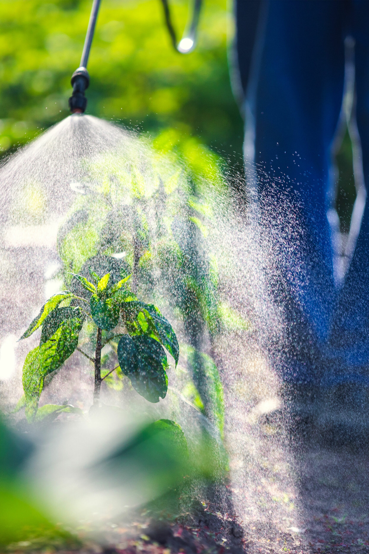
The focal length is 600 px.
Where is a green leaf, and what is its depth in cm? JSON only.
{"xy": [210, 383], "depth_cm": 80.1}
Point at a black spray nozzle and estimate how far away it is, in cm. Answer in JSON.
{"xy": [79, 90], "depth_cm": 80.6}
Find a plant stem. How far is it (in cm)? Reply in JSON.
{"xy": [97, 368], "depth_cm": 72.3}
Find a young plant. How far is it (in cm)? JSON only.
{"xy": [105, 319], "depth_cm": 66.6}
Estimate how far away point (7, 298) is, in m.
0.95
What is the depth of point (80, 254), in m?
0.79
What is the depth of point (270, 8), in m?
1.09
